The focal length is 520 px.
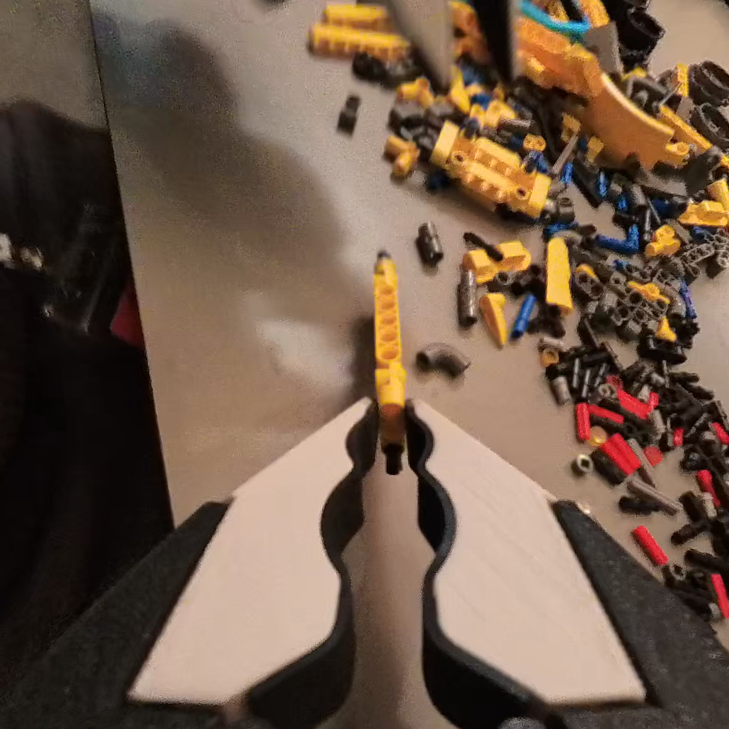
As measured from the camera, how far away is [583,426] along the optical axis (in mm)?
201

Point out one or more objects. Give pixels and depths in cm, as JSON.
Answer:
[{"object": "grey table", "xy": [215, 212], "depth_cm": 21.5}, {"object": "slim yellow beam", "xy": [388, 325], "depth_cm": 17.1}]

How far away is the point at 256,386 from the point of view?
0.582 ft

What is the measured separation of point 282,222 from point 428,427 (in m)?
0.132

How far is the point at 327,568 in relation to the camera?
78mm

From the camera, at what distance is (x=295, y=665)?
6.2 centimetres

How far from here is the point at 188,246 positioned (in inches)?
7.95

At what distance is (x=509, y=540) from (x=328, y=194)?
18.8 cm

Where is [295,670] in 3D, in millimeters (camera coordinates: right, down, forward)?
(-9, 40, 61)

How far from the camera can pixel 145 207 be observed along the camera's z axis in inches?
8.14

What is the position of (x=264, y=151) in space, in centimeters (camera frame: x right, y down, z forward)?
(-4.0, -8.5, 24.1)

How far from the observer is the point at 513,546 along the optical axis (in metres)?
0.081

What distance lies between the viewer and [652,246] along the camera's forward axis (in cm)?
27.3
